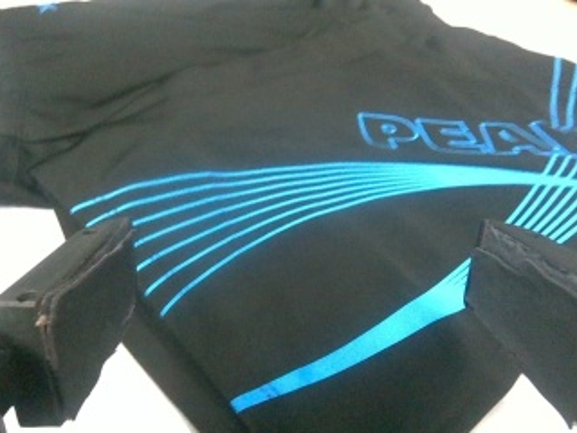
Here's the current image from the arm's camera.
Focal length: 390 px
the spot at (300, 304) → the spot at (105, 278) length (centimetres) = 9.2
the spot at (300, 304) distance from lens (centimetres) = 15.6
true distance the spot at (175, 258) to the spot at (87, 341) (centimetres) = 9.2
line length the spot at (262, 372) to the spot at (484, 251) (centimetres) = 8.5
